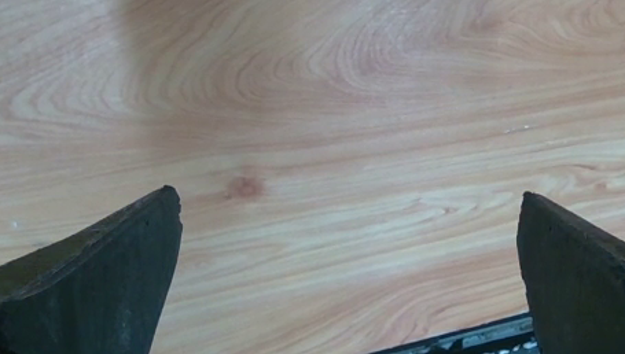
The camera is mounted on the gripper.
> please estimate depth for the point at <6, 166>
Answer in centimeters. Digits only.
24.2
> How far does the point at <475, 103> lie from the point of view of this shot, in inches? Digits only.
10.6
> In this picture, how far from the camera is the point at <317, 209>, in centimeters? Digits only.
27.8
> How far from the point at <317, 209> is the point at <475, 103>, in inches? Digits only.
3.5
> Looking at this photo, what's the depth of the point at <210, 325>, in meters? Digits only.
0.298
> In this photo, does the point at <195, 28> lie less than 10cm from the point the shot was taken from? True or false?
false
